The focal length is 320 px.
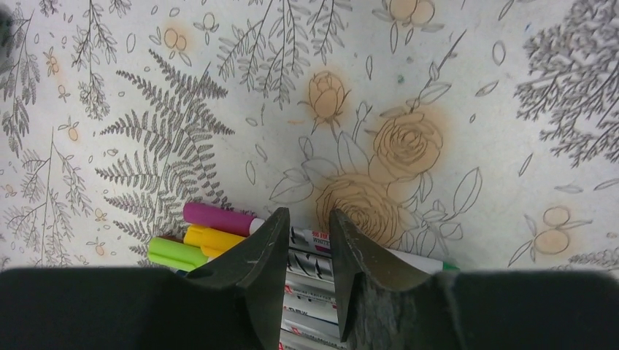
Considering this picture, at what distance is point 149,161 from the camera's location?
183 millimetres

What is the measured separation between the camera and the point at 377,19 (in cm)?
11.8

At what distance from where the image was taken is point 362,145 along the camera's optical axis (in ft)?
0.446

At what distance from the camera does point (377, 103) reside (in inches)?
5.05

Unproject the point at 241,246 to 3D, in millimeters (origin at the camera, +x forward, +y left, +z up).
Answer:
(97, 22, -21)

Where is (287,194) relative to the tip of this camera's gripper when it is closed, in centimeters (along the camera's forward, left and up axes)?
(0.8, 1.2, 1.0)

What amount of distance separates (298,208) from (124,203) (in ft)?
0.406

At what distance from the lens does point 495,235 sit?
12.9 centimetres

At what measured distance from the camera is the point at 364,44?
0.403 ft

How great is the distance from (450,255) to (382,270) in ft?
0.247

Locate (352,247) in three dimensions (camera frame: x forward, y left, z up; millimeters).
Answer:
(96, -12, -21)

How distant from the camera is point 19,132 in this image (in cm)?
21.9

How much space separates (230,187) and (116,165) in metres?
0.083

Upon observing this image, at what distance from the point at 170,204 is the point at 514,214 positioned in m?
0.177

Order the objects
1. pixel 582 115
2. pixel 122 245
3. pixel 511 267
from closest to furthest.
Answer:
1. pixel 582 115
2. pixel 511 267
3. pixel 122 245

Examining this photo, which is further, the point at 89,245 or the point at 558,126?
the point at 89,245

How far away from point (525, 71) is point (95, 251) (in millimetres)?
281

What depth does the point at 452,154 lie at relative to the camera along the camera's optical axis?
4.90 inches

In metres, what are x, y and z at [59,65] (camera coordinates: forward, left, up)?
(0.184, 0.150, 0.067)

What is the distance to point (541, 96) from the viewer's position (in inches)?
4.26

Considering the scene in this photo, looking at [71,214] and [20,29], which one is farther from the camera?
[71,214]

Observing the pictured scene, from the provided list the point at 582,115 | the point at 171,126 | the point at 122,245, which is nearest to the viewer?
the point at 582,115

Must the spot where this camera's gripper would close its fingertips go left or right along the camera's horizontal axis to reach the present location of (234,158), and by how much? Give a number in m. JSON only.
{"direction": "left", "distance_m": 0.039}

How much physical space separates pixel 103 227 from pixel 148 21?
0.146m

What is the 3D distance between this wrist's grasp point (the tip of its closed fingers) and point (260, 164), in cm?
3.6

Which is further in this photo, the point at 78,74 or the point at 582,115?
the point at 78,74

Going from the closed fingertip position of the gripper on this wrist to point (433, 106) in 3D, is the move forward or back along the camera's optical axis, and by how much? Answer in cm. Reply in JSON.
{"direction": "back", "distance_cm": 2.8}
